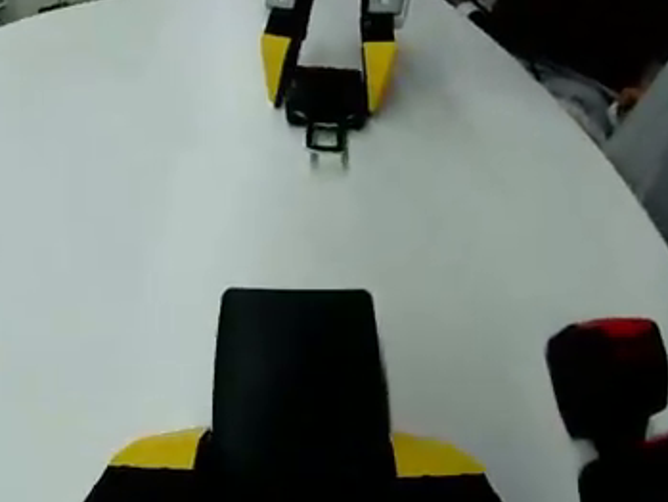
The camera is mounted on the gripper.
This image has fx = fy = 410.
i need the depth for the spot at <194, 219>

0.189 m

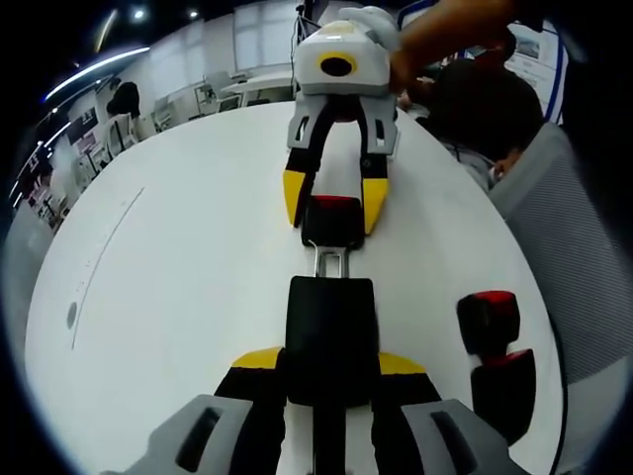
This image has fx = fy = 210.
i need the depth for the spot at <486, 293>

0.122 m

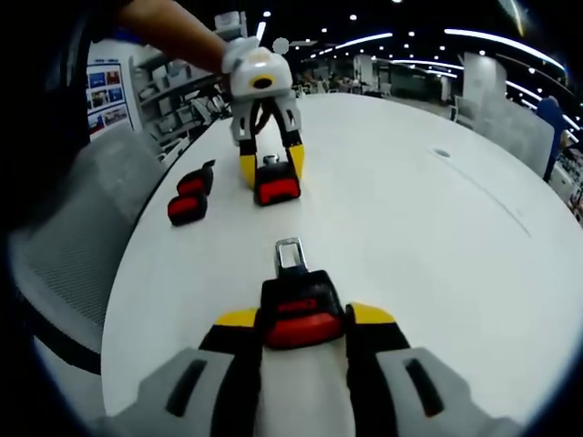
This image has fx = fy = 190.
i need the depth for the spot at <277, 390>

0.086 m

